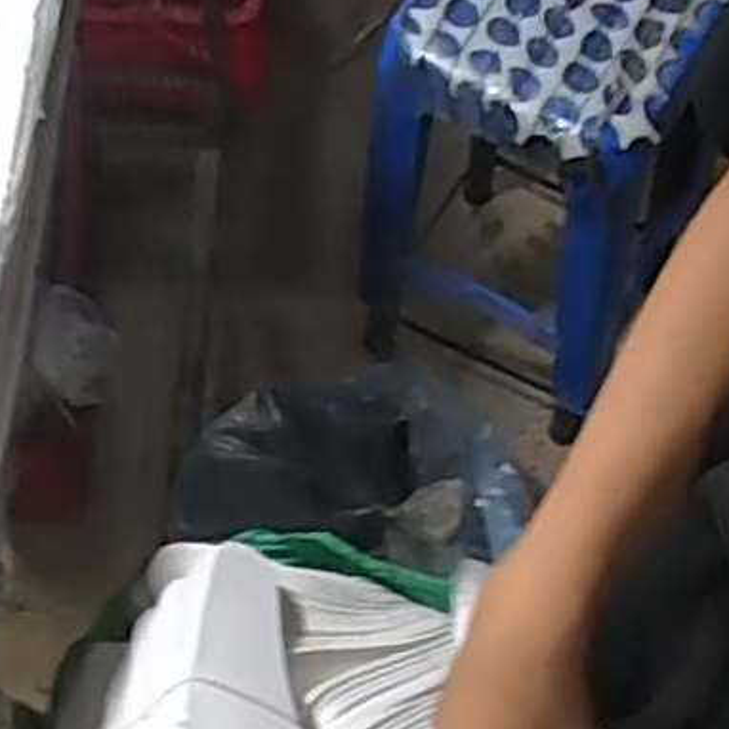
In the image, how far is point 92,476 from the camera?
144.0 cm

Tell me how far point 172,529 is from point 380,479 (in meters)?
0.231

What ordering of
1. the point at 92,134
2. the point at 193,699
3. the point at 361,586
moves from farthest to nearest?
the point at 92,134, the point at 361,586, the point at 193,699

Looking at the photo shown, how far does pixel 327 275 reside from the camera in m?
1.842

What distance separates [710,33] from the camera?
1.126 meters

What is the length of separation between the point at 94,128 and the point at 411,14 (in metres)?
0.787

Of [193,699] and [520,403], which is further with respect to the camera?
[520,403]

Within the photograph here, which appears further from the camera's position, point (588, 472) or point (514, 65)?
point (514, 65)

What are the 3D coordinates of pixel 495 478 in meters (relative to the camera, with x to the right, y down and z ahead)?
(0.144, 0.126, 1.349)

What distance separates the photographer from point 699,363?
0.494 m

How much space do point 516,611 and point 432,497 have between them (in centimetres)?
83.4

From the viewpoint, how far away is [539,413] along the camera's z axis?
160.3 centimetres

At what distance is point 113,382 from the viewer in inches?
58.68

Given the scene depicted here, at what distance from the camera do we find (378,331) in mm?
1653

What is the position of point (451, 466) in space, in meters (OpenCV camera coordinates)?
(0.096, 0.114, 1.352)

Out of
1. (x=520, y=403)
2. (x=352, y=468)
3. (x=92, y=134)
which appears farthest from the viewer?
(x=92, y=134)

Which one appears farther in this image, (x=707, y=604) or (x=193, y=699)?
(x=193, y=699)

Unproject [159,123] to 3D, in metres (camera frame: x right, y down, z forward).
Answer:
(-0.301, -0.351, 1.847)

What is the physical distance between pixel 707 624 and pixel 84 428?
39.29 inches

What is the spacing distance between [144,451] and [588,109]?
2.233 feet

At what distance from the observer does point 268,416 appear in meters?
1.359

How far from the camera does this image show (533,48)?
3.697 ft

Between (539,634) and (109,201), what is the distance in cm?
129.2
